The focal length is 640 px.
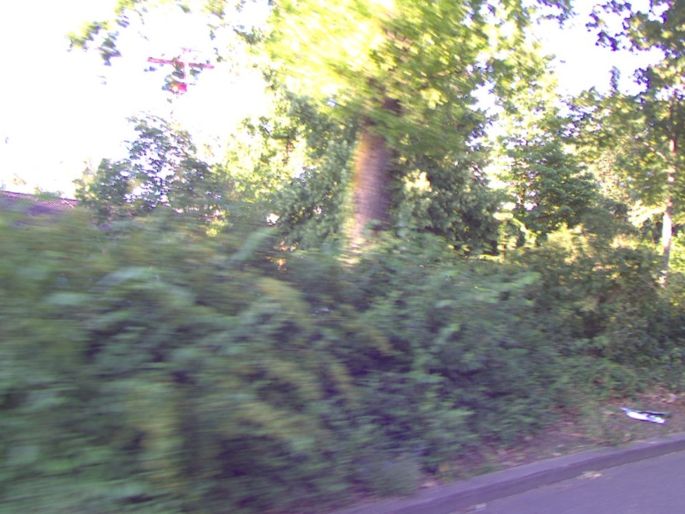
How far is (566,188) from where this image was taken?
102 feet

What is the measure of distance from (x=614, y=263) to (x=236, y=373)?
6468mm

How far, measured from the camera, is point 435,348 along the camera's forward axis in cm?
535

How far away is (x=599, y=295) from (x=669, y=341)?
190 cm

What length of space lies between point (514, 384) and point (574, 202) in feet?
88.5

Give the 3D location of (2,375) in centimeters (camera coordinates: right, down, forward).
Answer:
(-173, 57, 306)

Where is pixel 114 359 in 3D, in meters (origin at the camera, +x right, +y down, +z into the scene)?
(-1.34, 0.58, 3.62)

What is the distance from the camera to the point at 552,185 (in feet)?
102

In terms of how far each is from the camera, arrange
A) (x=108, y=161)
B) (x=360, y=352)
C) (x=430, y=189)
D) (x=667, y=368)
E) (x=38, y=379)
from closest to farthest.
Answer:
1. (x=38, y=379)
2. (x=360, y=352)
3. (x=667, y=368)
4. (x=430, y=189)
5. (x=108, y=161)

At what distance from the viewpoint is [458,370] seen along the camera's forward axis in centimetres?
569

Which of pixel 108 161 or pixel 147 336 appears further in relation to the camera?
pixel 108 161

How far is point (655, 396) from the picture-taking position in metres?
8.62

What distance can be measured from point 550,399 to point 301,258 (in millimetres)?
3156

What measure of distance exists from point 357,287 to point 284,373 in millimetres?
2431

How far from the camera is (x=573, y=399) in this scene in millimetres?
7120

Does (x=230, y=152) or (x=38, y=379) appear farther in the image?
(x=230, y=152)

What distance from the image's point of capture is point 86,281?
14.0ft

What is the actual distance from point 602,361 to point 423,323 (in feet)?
12.8

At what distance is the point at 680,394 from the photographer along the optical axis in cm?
889

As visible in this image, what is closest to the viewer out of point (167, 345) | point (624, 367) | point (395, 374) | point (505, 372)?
point (167, 345)

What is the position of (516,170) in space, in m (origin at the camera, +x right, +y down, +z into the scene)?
(8.05, -3.87, 31.69)

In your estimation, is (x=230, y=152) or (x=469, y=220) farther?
(x=469, y=220)

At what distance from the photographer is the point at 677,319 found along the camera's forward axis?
38.0 feet
